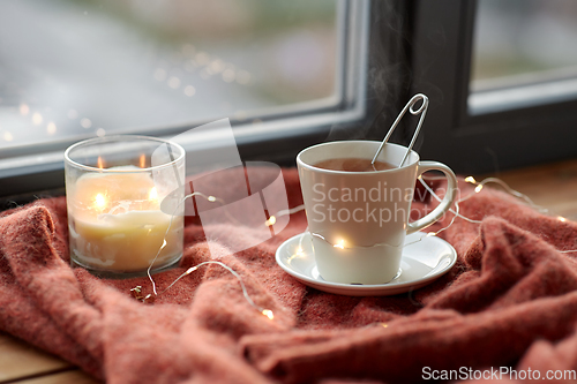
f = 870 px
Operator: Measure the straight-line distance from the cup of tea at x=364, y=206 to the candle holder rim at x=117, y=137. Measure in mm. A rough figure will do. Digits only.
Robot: 228
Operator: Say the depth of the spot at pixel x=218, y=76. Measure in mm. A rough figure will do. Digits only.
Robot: 892
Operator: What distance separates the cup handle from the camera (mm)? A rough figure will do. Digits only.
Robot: 667
